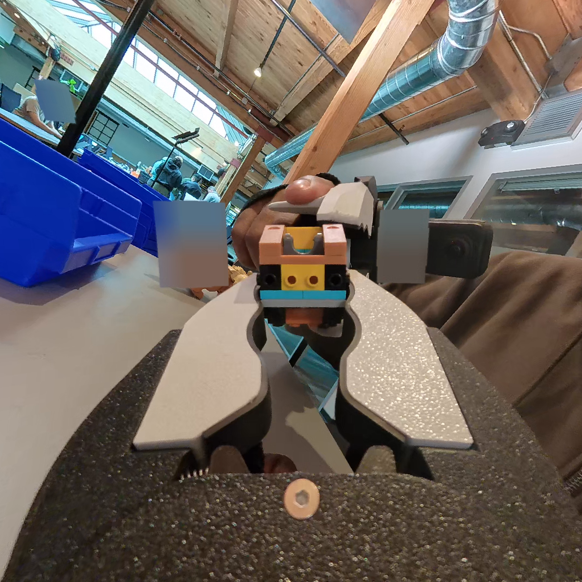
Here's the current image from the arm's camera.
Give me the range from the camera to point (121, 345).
0.27 metres
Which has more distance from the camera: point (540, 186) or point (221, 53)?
Point (221, 53)
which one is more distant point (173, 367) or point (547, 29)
Point (547, 29)
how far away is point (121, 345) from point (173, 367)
0.23 metres
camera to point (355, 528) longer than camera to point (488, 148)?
No
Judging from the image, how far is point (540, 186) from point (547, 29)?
1.09 metres
